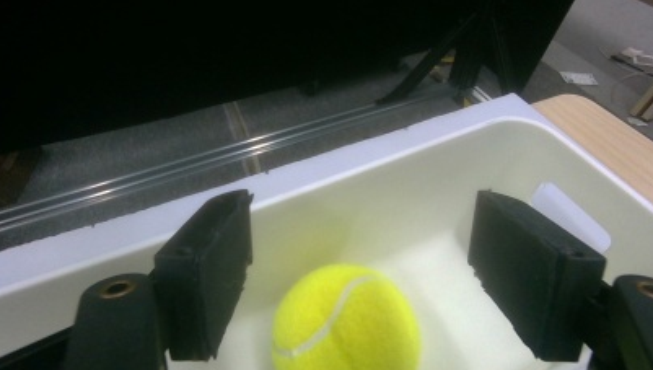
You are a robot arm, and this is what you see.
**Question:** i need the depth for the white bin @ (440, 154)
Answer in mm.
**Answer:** 166

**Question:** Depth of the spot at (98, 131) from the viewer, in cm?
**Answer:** 106.9

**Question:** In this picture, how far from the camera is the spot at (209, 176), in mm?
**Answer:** 1139

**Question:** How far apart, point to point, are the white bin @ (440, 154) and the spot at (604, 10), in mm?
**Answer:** 2447

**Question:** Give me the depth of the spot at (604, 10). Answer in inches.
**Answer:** 74.8

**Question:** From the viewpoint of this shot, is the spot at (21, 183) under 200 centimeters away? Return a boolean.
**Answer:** True

